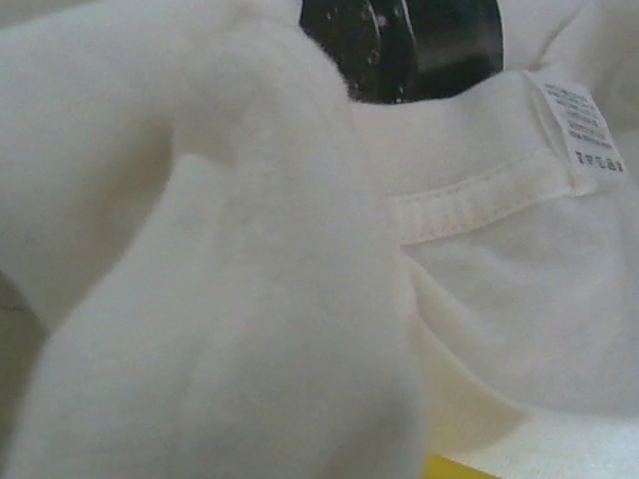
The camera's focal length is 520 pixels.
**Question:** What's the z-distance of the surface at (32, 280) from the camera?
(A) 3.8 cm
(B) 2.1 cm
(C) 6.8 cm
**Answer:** (C) 6.8 cm

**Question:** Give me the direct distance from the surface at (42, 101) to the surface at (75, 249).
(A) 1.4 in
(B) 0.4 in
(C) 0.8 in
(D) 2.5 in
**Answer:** (C) 0.8 in

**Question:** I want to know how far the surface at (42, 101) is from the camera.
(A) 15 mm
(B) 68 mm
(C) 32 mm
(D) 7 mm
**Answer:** (B) 68 mm

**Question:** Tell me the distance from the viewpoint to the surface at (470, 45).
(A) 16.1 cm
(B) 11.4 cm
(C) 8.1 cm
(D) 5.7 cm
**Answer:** (B) 11.4 cm

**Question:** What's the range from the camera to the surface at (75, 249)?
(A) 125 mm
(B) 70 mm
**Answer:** (B) 70 mm

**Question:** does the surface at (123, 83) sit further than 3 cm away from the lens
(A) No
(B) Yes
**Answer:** (B) Yes

